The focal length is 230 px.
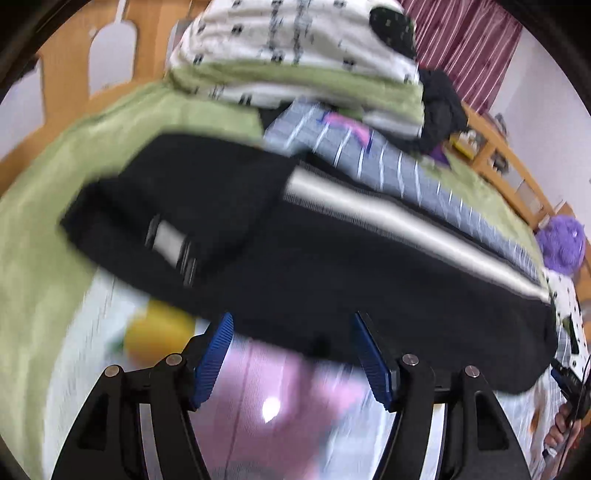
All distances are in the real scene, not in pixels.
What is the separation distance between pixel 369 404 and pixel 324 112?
0.461 metres

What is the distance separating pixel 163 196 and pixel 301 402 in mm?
209

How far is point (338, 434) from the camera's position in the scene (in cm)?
12.4

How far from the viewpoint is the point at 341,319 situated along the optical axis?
0.172 metres

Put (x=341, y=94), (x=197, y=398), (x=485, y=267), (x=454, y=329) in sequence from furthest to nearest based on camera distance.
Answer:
(x=341, y=94) > (x=485, y=267) > (x=454, y=329) > (x=197, y=398)

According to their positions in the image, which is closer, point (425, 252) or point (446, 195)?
point (425, 252)

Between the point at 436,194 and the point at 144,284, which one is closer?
the point at 144,284

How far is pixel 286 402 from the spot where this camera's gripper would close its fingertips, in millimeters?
64

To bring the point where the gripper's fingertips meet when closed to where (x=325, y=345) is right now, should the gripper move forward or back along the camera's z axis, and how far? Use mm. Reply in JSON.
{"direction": "forward", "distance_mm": 29}

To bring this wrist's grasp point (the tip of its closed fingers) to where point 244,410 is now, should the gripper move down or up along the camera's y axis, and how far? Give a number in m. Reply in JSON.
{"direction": "down", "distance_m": 0.064}

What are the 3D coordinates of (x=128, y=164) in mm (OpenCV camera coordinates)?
(-190, -108, 198)

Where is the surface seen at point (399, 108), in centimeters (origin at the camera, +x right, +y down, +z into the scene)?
(22.5, -31.1, 36.3)

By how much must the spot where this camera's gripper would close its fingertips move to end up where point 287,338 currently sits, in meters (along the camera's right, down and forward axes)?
(-0.003, 0.024, 0.026)

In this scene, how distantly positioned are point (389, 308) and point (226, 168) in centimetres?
21.5

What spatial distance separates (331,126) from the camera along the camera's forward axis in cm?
37.1

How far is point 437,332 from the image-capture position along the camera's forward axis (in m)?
0.191

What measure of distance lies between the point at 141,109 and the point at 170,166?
0.895 feet

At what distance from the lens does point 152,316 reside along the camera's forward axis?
138 mm

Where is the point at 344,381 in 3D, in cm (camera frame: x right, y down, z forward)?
(4.0, 9.4, 15.1)

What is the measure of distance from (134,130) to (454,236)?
0.556 m

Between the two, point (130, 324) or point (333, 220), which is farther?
point (333, 220)

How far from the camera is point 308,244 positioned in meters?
0.206

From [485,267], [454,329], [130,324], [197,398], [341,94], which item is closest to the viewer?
[197,398]

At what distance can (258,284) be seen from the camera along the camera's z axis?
170 mm

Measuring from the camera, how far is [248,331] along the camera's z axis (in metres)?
0.152

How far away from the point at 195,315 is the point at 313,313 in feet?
0.288

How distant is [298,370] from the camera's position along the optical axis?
14.8cm
